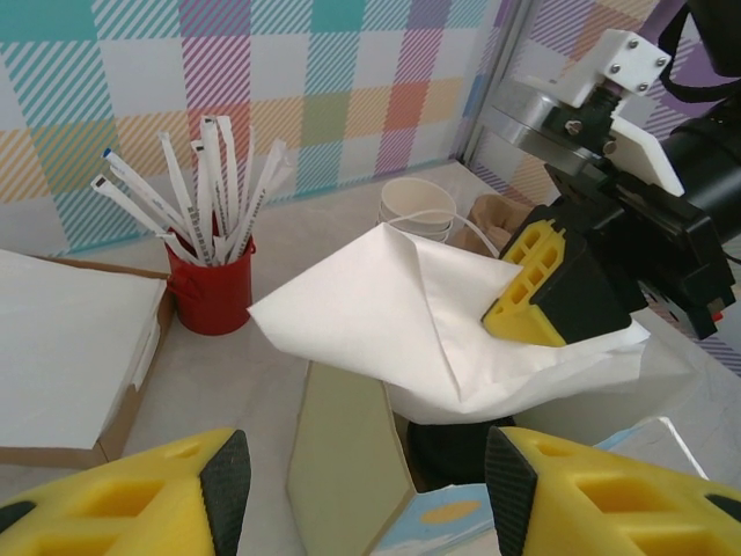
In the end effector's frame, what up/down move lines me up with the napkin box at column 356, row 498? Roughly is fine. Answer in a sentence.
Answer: Go 15 centimeters down.
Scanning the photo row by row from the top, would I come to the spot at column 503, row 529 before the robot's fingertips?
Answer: No.
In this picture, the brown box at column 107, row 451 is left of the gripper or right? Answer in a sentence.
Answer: For the brown box at column 107, row 451, it's left.
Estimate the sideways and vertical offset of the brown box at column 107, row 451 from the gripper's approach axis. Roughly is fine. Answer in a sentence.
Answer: Go 23 centimeters left and 24 centimeters down.
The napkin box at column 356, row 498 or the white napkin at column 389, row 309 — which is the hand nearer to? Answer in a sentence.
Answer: The white napkin is the closer one.
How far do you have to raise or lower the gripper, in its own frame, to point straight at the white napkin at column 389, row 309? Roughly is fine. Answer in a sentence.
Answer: You'd move 4 centimeters down.
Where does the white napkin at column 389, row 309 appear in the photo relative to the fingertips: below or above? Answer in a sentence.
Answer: The white napkin at column 389, row 309 appears above the fingertips in the photo.
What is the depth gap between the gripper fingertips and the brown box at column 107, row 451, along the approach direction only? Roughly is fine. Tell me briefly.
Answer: 22 centimeters ahead.
